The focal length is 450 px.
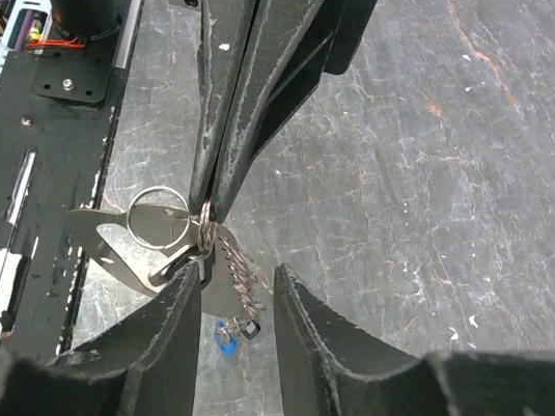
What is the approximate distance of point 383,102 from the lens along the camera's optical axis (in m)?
0.503

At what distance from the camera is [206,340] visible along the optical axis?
0.366 meters

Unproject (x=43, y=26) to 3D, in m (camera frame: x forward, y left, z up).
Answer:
(0.454, 0.245, 0.190)

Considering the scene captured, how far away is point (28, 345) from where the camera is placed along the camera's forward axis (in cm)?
33.6

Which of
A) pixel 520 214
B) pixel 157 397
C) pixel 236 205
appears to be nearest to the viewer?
pixel 157 397

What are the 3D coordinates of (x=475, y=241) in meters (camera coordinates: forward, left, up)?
(0.457, -0.194, -0.033)

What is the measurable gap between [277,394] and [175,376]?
299mm

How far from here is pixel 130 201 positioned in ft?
1.313

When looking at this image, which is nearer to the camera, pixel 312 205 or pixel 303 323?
pixel 303 323

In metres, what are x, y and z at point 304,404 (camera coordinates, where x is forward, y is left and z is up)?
(0.078, -0.005, -0.034)

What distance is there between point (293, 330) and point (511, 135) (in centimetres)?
50.8

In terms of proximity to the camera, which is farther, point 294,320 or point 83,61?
point 83,61

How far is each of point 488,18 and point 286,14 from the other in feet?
1.844

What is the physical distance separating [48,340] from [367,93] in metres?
0.398

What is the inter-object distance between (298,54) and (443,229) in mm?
345

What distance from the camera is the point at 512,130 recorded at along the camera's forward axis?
524 millimetres

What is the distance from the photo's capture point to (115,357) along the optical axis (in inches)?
2.83

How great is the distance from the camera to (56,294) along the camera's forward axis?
35.6cm

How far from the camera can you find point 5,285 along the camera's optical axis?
34.8 cm

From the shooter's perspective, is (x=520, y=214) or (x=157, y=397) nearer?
(x=157, y=397)

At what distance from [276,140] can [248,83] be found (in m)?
0.326

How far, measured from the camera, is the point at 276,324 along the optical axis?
147 mm

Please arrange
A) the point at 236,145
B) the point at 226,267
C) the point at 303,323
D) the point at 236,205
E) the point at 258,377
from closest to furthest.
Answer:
the point at 303,323, the point at 236,145, the point at 226,267, the point at 258,377, the point at 236,205
